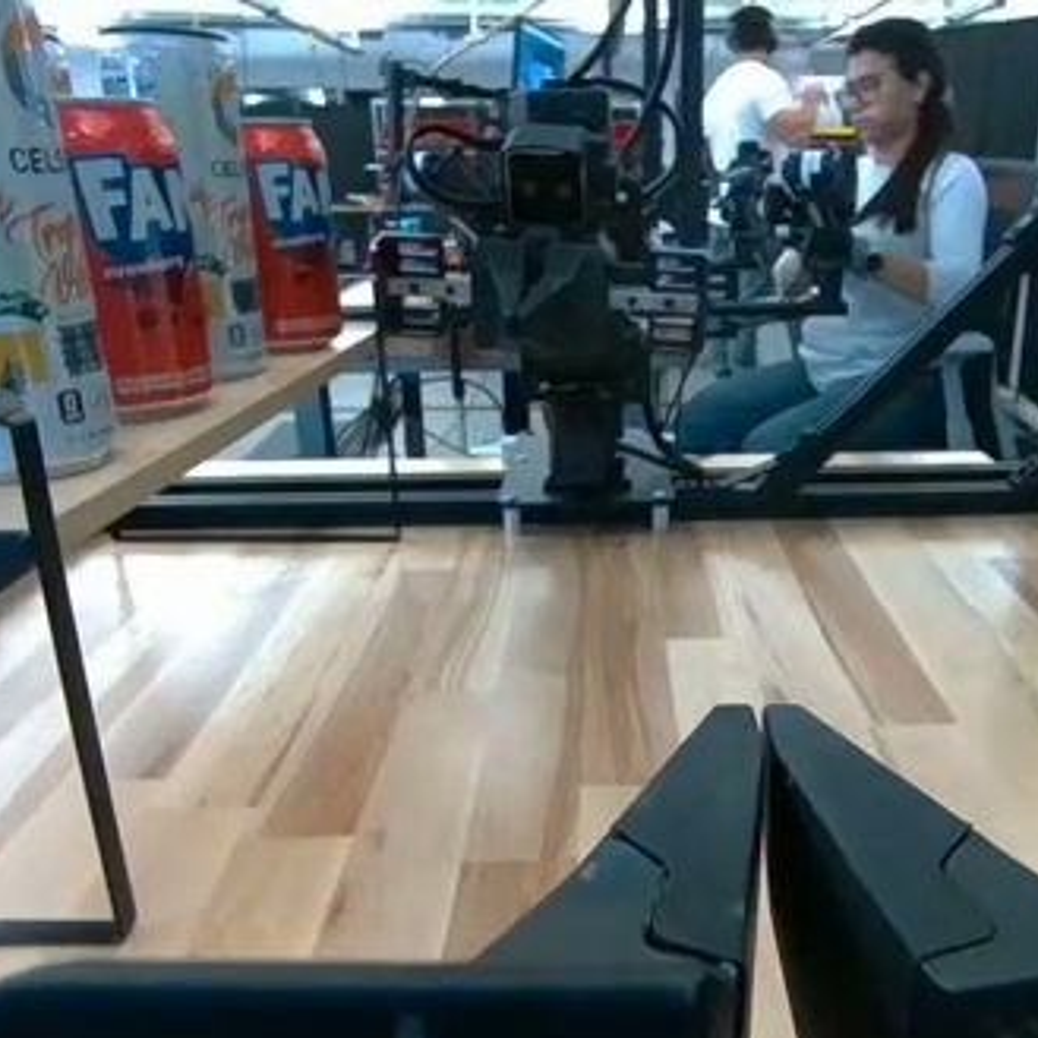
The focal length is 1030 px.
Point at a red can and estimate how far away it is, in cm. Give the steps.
Pixel: (115, 137)
Edges: (112, 97), (171, 411)
Apparent size = √((171 − 112)² + (411 − 97)²) = 319 px
True size ≈ 12.0 cm
Depth = focal length × true size ÷ apparent size = 1030 × 12.0 ÷ 319 = 38.7 cm
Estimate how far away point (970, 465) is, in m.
0.823
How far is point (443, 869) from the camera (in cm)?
38.5
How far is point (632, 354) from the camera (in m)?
0.710
